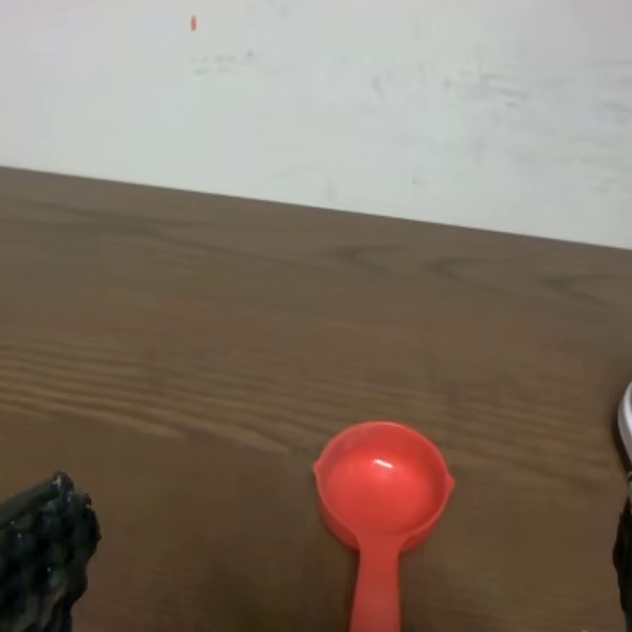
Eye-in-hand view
Quick check: fingertips to the scoop at pixel (x=385, y=483), along the approach axis, how far (cm)? Number only. -> 15.5
What lateral correction lines the TCP up with the scoop at pixel (x=385, y=483) (cm)? Number only. Use signs: + is left. -> -1.3
